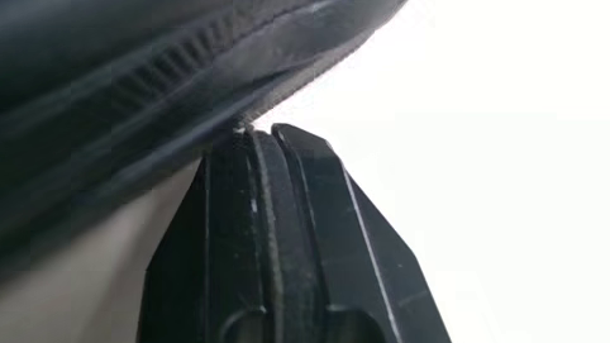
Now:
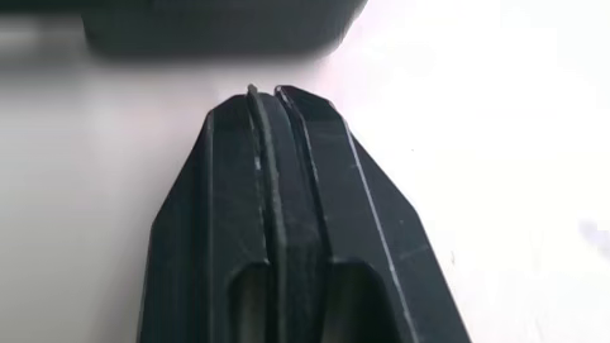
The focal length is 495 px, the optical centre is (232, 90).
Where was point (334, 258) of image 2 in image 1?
on the gripper
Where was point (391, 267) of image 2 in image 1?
on the gripper
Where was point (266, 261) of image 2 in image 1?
on the gripper
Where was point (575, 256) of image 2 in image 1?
out of view
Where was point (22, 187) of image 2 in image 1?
out of view
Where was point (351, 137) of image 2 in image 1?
on the gripper
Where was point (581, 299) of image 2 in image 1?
out of view
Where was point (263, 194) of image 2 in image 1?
on the gripper
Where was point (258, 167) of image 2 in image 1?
on the gripper
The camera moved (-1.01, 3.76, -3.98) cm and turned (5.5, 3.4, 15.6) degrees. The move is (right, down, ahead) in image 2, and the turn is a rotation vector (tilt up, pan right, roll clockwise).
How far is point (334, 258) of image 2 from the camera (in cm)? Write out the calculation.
Match in image 1: it moves with the camera, so can't triangulate
Depth ~ 5.5 cm
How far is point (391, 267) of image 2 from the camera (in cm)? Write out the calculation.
Match in image 1: it moves with the camera, so can't triangulate
Depth ~ 5.6 cm
